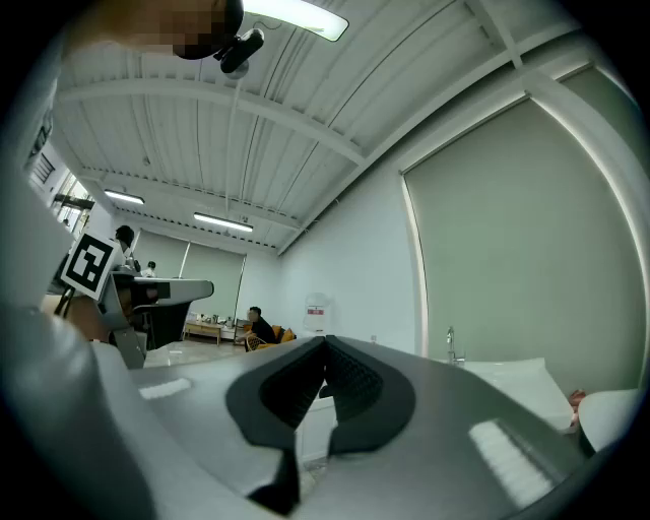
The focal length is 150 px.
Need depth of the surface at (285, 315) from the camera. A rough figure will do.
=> ~321 centimeters
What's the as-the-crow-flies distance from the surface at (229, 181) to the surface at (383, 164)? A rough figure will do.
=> ~222 centimeters
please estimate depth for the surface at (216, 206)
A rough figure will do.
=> ~238 centimeters
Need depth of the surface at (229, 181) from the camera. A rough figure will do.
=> ~200 centimeters
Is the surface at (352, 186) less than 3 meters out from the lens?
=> yes
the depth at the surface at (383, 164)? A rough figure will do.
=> ~157 centimeters
